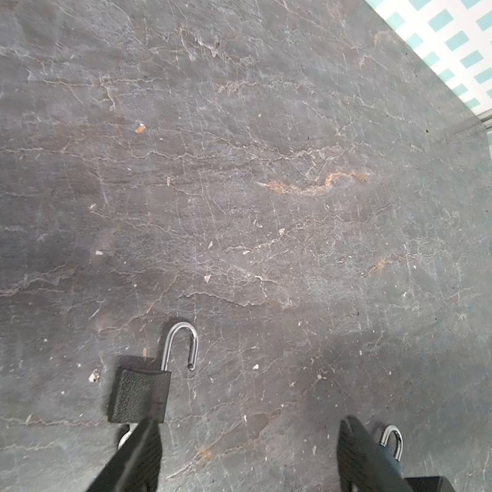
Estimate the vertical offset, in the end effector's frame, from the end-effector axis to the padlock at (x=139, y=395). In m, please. Go 0.069 m down.
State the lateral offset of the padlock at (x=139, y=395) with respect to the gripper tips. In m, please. 0.061 m to the left, approximately.
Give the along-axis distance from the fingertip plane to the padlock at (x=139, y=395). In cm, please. The padlock at (x=139, y=395): 7.5 cm.
